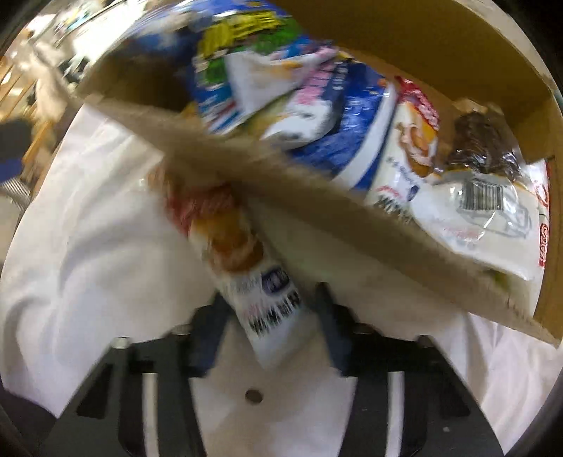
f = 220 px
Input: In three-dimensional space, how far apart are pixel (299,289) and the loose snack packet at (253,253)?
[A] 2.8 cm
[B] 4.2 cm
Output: A
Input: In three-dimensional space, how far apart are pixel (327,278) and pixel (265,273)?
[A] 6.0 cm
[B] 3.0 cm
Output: B
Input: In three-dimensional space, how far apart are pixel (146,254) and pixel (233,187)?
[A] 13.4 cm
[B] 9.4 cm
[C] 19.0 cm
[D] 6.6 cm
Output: D
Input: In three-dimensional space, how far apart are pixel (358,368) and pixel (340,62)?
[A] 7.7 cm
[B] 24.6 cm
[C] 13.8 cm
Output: C
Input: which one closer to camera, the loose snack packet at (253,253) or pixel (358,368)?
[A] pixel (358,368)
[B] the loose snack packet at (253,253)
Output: A
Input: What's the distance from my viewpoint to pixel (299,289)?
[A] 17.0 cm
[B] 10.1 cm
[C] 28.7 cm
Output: B
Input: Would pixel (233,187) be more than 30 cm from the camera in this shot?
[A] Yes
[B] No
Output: B
